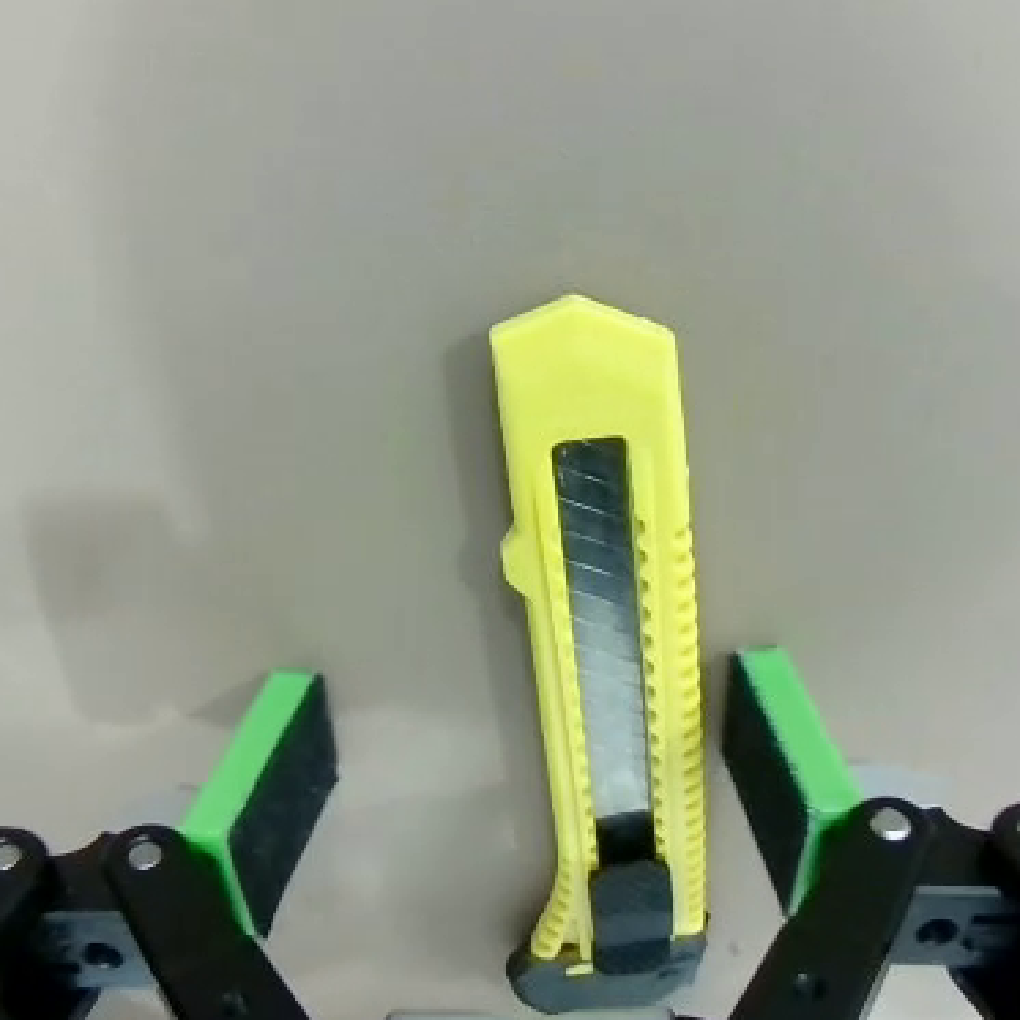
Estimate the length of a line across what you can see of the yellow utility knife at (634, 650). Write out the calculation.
True size ~ 2.4 cm
Edge pixels: (535, 654), (699, 649)
Apparent size = sqrt((699 - 535)**2 + (654 - 649)**2) = 164 px
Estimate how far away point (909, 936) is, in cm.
9.0
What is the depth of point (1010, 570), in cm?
14.5
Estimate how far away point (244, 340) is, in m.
0.12
